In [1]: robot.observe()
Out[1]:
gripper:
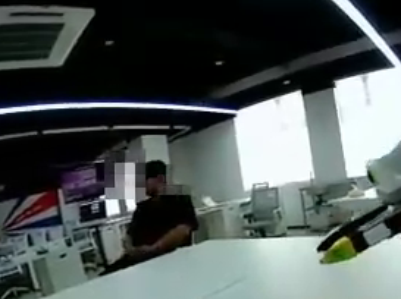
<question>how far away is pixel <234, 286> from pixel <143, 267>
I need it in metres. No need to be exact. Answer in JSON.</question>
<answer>{"value_m": 0.5}</answer>
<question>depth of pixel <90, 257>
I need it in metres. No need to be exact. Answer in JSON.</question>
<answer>{"value_m": 4.3}</answer>
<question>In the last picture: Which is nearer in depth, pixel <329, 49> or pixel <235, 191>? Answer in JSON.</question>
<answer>{"value": "pixel <329, 49>"}</answer>
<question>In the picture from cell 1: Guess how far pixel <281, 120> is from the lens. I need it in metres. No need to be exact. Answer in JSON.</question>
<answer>{"value_m": 5.6}</answer>
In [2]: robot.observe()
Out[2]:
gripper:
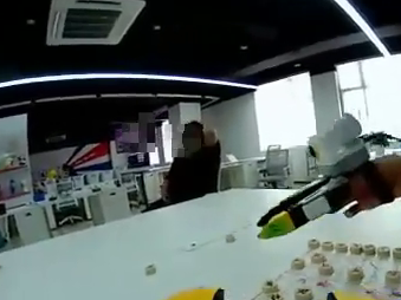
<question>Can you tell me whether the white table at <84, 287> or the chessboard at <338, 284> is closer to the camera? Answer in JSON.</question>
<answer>{"value": "chessboard"}</answer>
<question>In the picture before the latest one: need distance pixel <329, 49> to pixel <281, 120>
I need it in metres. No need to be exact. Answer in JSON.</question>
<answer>{"value_m": 1.8}</answer>
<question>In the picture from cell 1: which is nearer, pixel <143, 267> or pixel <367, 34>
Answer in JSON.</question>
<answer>{"value": "pixel <143, 267>"}</answer>
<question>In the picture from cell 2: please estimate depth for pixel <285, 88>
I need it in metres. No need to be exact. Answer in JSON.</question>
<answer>{"value_m": 5.4}</answer>
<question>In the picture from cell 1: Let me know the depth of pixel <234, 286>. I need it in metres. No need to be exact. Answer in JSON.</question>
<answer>{"value_m": 0.7}</answer>
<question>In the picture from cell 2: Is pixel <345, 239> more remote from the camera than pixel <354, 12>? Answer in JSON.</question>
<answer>{"value": false}</answer>
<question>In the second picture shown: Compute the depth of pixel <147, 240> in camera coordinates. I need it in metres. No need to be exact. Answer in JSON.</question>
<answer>{"value_m": 0.7}</answer>
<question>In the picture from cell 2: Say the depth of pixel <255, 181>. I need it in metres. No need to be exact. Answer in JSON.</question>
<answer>{"value_m": 4.5}</answer>
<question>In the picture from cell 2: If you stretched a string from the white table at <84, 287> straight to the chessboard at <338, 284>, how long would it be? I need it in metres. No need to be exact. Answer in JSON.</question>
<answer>{"value_m": 0.5}</answer>
